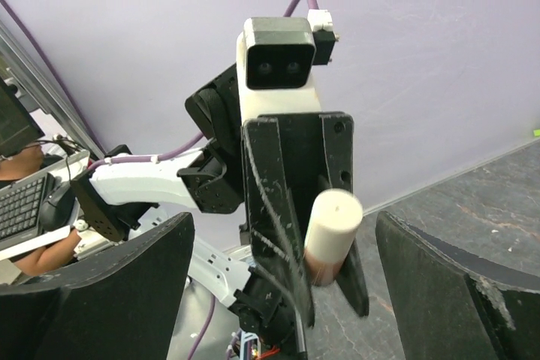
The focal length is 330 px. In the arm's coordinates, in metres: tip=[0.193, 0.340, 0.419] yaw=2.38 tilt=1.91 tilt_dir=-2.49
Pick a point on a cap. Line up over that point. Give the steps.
Cap: pixel (333, 221)
Where the gripper would land: (307, 257)
Gap right in the image ≈ 0.020 m
Gap up in the image ≈ -0.006 m (measured in the arm's xy plane; from this camera angle, the point appears above the landing spot)
Image right, in the arm's axes = (cos(yaw), sin(yaw)) = (cos(2.38), sin(2.38)) = (-0.724, 0.690)
Image up, in the arm's axes = (-sin(yaw), cos(yaw)) = (-0.690, -0.724)
Move = gap right · image right + gap up · image up = 0.020 · (-0.724, 0.690) + (-0.006) · (-0.690, -0.724) = (-0.010, 0.018) m
Goal = tip + move = (0.193, 0.340) + (-0.010, 0.018) = (0.183, 0.358) m
Distance to move = √((-0.010)² + 0.018²) = 0.021 m
Lined up before the move (within 0.02 m)? 0.021 ≥ 0.02, so no
